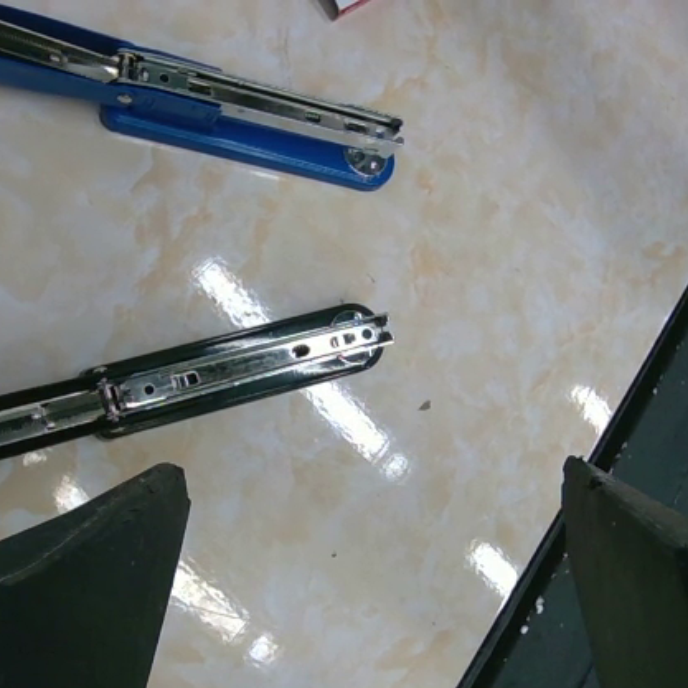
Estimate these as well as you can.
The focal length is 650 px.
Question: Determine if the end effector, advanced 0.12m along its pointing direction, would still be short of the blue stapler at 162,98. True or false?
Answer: True

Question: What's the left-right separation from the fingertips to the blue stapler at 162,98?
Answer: It's 3.6in to the left.

